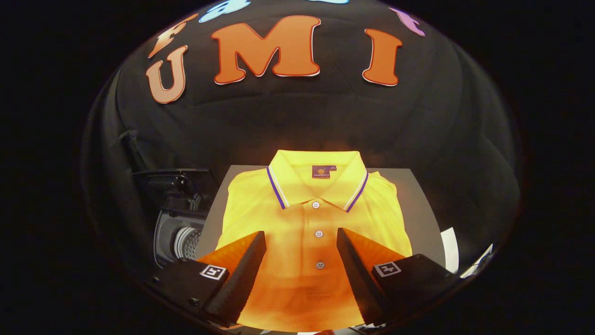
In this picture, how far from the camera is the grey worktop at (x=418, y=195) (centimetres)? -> 24.5 cm
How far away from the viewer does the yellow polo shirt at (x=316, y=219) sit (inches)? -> 7.6 in
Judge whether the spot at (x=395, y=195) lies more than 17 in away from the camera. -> nope
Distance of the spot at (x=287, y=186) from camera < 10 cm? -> nope
